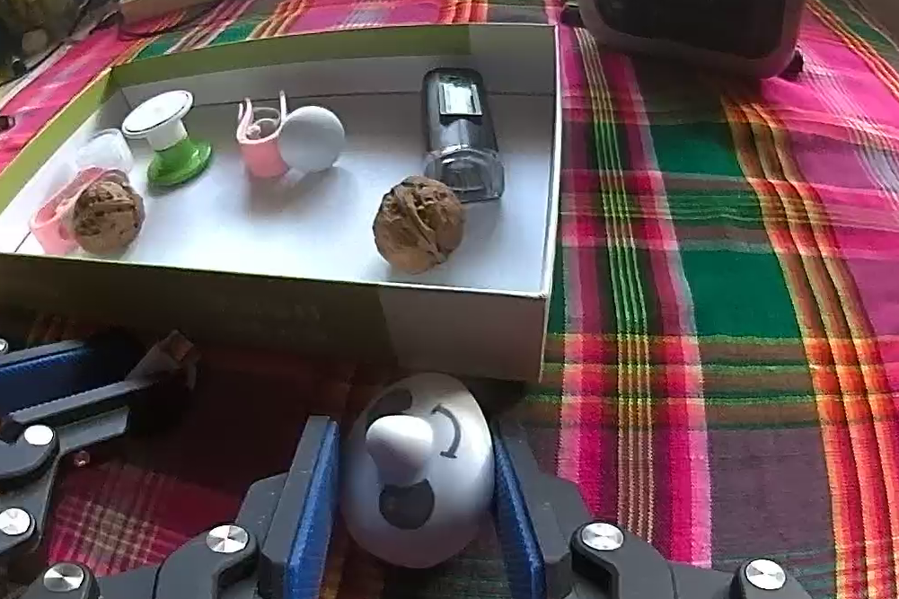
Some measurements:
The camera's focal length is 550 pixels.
Before grasping, the arm should get the white ball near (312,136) into the image centre. Should the camera yaw left or right? left
If the photo were mistakenly rotated 180 degrees and then flipped top-to-bottom, which side of centre would the white ball be on, left or right? right
